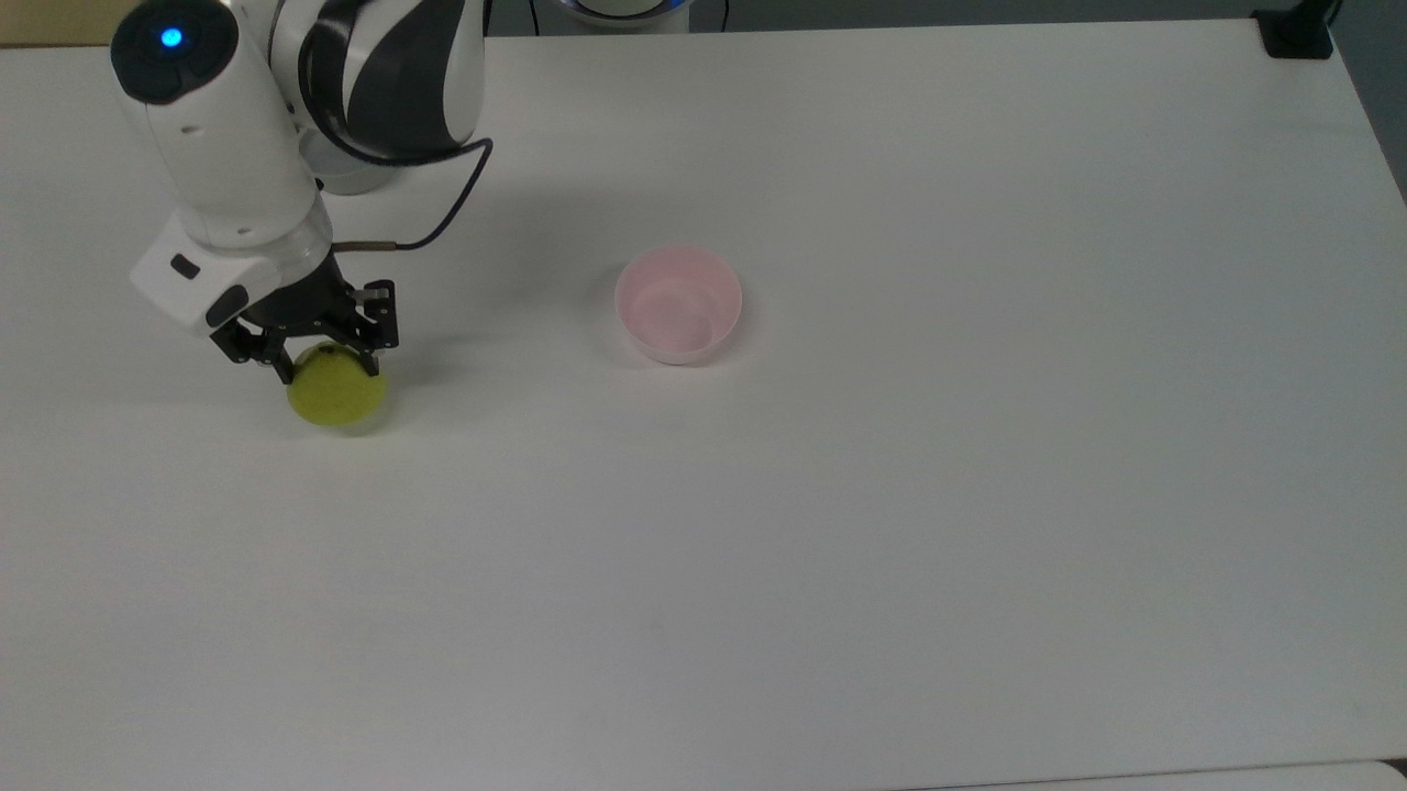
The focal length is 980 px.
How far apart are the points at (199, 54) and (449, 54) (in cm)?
13.7
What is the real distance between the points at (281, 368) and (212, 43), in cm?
33.5
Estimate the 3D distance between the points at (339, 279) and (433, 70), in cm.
20.5
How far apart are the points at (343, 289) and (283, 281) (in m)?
0.080
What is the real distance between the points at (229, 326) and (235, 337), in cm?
1.6
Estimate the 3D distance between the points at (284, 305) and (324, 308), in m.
0.032
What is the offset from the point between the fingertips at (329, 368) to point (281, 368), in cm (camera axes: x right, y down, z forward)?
-2.7, 0.1, -3.1
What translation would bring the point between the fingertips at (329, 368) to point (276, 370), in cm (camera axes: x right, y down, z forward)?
-3.1, 0.3, -3.2
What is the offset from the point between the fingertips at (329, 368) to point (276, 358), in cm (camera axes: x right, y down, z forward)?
-2.8, -0.7, -4.0
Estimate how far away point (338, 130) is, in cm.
62.5
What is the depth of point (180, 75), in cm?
52.0
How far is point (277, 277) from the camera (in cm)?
64.8
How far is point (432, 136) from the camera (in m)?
0.613
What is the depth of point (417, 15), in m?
0.592
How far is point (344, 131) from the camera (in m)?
0.622
